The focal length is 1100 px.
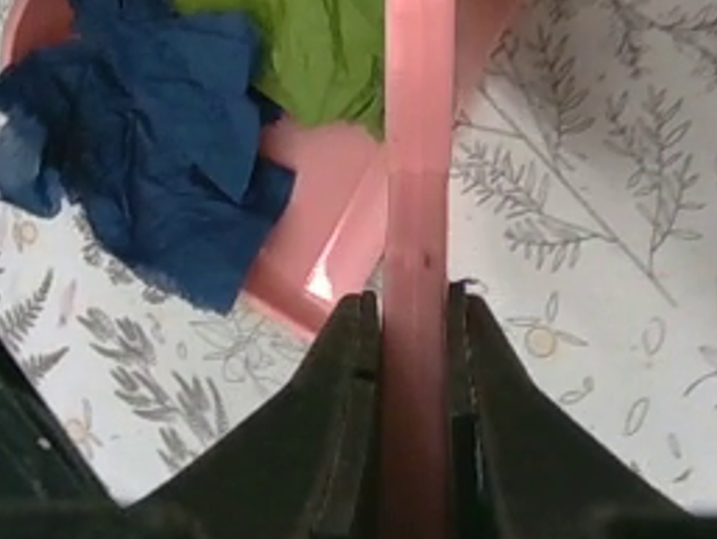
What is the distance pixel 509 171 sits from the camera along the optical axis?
0.318 metres

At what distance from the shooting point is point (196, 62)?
0.310m

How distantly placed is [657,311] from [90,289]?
0.195m

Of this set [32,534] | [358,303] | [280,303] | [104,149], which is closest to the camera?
[32,534]

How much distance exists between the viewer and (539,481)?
8.4cm

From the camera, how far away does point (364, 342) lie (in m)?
0.122

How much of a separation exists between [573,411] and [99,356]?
169mm

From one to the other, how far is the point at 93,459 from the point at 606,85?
0.227m

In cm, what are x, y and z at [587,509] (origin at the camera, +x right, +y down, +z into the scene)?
(1.6, 1.7, 7.8)

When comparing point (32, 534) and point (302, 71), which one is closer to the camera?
point (32, 534)

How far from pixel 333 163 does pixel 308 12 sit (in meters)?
0.052

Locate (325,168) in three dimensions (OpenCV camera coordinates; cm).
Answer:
(-1.0, -3.1, 33.0)

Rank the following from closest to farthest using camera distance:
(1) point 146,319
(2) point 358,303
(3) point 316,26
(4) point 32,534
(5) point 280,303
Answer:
(4) point 32,534
(2) point 358,303
(3) point 316,26
(5) point 280,303
(1) point 146,319

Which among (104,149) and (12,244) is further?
(12,244)

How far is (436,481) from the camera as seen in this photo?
0.108 m

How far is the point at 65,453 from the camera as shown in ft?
1.364

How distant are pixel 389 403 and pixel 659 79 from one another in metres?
0.210

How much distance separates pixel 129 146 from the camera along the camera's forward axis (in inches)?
12.76

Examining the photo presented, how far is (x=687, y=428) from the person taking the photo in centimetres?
31.3

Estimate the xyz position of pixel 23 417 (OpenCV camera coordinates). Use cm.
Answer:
(-12.3, 5.4, 42.0)

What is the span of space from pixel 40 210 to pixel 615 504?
0.258 m

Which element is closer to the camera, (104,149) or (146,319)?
(104,149)

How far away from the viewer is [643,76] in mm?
296
